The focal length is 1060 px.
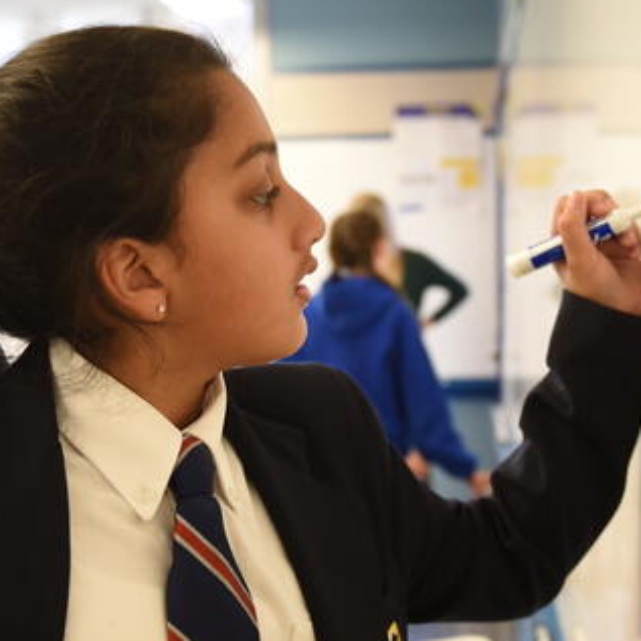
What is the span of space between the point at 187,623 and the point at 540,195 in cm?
147

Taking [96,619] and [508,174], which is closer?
[96,619]

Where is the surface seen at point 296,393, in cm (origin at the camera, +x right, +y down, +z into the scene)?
(-2, 7, 101)

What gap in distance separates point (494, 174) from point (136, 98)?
14.4 feet

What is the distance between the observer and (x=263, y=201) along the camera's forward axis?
2.92ft

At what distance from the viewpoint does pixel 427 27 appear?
5140mm

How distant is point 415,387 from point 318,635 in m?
2.35

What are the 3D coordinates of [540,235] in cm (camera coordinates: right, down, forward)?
(40, -15, 193)

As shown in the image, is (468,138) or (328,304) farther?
(468,138)

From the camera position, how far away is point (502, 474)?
3.40 ft

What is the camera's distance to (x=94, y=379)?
887 millimetres

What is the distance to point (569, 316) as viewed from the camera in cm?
92

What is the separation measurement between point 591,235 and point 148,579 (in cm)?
46

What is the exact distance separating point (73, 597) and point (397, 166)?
178 inches

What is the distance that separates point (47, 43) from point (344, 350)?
2362mm

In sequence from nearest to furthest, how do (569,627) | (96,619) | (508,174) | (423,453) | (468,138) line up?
1. (96,619)
2. (569,627)
3. (423,453)
4. (508,174)
5. (468,138)

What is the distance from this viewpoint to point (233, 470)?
0.93 metres

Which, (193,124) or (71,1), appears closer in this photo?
(193,124)

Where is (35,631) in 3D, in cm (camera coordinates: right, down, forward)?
(-21, 23, 76)

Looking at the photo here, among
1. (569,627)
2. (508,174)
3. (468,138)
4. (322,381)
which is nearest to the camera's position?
(322,381)

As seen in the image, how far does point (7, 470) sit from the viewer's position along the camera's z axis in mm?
803

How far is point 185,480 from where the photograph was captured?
841 mm

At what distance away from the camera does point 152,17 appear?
5.68 m
